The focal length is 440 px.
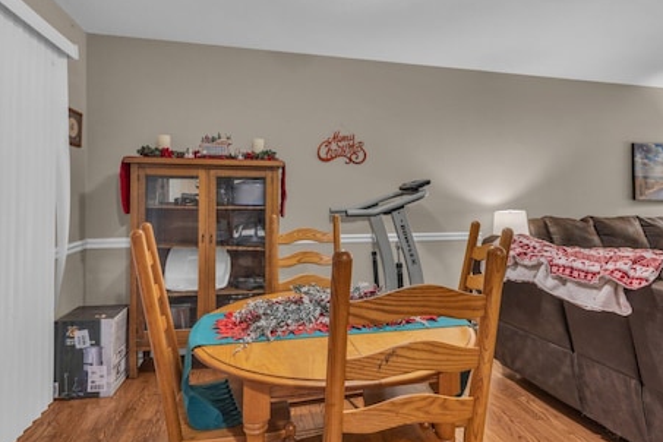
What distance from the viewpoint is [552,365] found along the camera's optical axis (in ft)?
7.91

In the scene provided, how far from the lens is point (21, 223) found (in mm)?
2169

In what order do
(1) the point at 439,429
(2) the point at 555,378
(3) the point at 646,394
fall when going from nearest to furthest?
1. (1) the point at 439,429
2. (3) the point at 646,394
3. (2) the point at 555,378

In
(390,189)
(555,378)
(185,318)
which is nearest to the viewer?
(555,378)

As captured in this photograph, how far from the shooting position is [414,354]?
900 mm

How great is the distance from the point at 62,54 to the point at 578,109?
439 centimetres

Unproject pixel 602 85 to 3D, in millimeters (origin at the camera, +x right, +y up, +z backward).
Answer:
(2753, 1382, -4336)

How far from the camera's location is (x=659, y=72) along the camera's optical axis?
13.0 ft

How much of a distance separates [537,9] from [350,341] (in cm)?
250

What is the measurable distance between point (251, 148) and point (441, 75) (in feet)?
6.08

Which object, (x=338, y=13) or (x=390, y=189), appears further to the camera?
(x=390, y=189)

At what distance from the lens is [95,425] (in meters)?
2.32

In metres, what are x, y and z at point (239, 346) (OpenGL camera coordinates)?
(-0.28, -0.37, -1.35)

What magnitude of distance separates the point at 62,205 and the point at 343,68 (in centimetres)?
233

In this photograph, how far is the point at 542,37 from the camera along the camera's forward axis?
3151 millimetres

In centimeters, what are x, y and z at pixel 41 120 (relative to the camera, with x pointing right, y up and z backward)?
(-151, 53, -230)

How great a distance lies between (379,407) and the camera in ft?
2.99

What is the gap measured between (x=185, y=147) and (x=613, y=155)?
13.6 feet

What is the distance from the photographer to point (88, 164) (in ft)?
10.6

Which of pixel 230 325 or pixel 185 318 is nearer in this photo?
pixel 230 325

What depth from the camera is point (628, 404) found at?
1946 mm

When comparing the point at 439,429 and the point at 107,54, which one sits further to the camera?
the point at 107,54

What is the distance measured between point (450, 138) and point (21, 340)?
3398 mm
